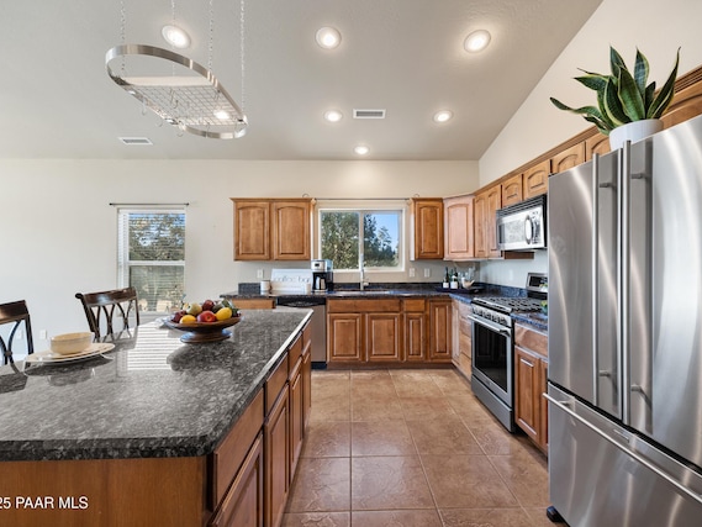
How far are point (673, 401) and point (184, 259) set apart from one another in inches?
196

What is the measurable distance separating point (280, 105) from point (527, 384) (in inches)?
139

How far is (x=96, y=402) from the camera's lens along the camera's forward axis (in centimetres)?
90

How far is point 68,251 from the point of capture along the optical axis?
4533mm

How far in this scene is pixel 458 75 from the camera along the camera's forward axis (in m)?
3.11

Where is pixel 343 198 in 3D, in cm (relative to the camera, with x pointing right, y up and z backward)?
(-10, 94, -462)

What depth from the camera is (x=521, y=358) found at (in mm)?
2269

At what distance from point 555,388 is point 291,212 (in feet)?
11.5

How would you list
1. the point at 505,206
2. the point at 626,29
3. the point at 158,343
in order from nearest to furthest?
1. the point at 158,343
2. the point at 626,29
3. the point at 505,206

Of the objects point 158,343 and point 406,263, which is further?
point 406,263

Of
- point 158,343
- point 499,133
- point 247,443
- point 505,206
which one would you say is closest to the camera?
point 247,443

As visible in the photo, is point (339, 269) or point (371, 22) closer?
point (371, 22)

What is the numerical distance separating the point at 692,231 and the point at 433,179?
12.6 feet

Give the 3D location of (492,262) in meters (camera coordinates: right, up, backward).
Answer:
(1.87, 0.02, -4.17)

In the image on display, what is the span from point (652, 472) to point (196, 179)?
5.12 m

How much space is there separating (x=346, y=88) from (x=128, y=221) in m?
3.55

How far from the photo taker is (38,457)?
687mm

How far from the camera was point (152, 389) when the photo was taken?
1.00 m

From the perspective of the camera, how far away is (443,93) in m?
3.34

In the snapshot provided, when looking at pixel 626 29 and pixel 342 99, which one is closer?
pixel 626 29

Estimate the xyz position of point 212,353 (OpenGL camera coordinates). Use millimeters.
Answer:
(-585, -382, -1385)

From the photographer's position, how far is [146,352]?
1.43 metres

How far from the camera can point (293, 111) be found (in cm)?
365
